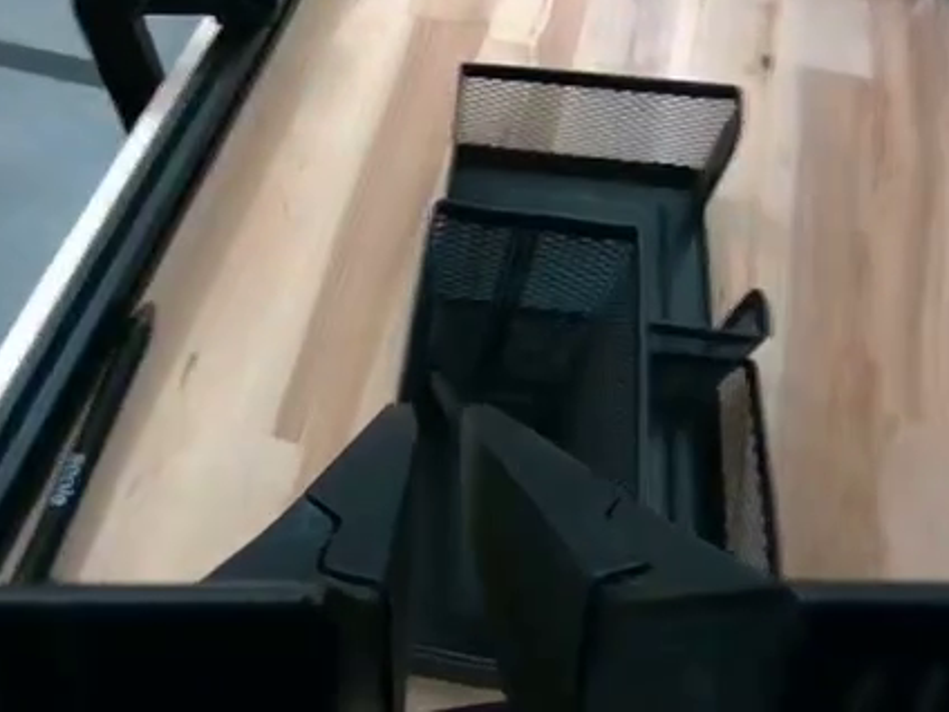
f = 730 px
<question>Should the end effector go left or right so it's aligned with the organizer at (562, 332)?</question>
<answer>I'm going with right.</answer>
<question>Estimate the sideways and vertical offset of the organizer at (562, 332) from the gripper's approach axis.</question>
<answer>It's 0.050 m right and 0.033 m down in the gripper's frame.</answer>
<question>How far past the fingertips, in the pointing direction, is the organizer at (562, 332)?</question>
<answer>0.130 m along the approach axis.</answer>
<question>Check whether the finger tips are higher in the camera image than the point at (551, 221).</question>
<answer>No.</answer>
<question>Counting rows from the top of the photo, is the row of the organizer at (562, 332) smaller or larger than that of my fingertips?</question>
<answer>The row number is smaller for the organizer at (562, 332).</answer>
